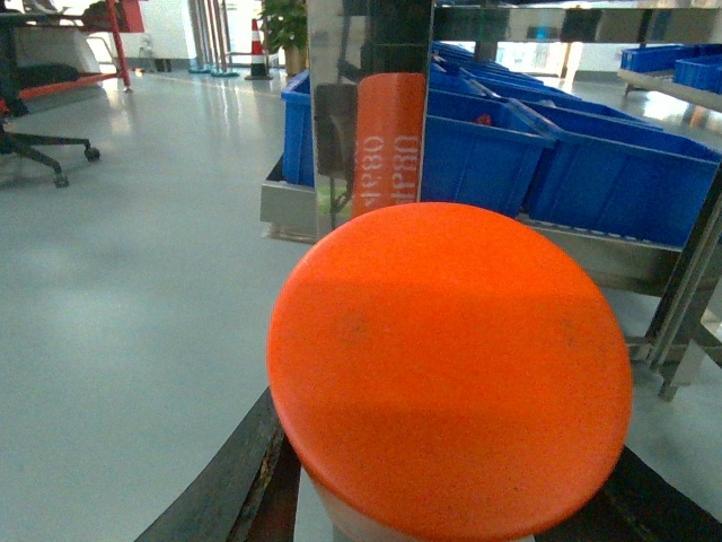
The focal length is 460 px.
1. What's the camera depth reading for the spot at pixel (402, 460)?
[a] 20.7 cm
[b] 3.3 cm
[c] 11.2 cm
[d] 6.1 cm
d
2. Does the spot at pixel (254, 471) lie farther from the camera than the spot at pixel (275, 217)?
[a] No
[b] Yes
a
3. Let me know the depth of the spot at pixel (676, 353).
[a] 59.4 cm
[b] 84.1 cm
b
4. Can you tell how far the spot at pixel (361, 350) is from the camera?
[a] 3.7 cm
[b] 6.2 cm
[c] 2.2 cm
b
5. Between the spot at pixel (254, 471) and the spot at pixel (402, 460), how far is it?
2.3 cm
